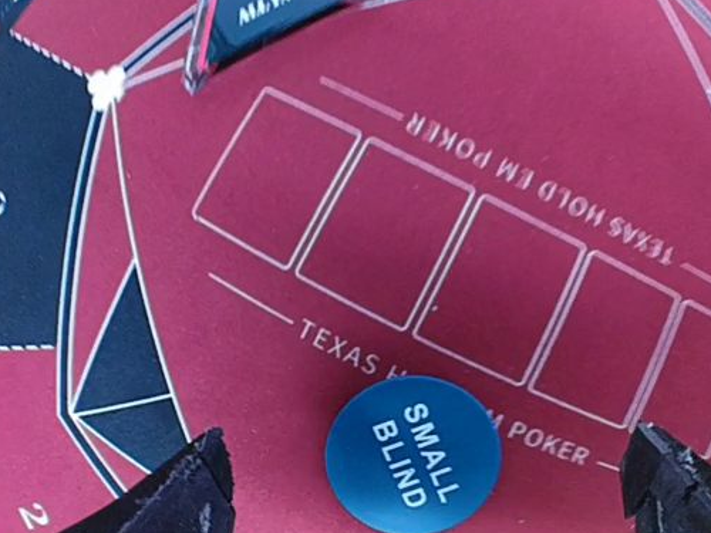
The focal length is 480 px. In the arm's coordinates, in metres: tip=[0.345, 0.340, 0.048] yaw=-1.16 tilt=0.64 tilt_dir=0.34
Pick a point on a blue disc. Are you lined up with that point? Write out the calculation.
Blue disc: pixel (413, 445)
Where the gripper would land if lowered vertically: (426, 431)
Gap right in the picture ≈ -0.004 m
Gap up in the picture ≈ -0.005 m
Picture right, in the arm's axes = (cos(yaw), sin(yaw)) = (cos(-1.16), sin(-1.16)) = (0.399, -0.917)
Picture up, in the arm's axes = (-sin(yaw), cos(yaw)) = (0.917, 0.399)
Move = gap right × picture right + gap up × picture up = -0.004 × (0.399, -0.917) + (-0.005) × (0.917, 0.399) = (-0.006, 0.002) m
Target = tip + move = (0.345, 0.340) + (-0.006, 0.002) = (0.339, 0.342) m
Length of the move = √((-0.006)² + 0.002²) = 0.006 m
Lined up (within 0.02 m)? 0.006 < 0.02, so yes
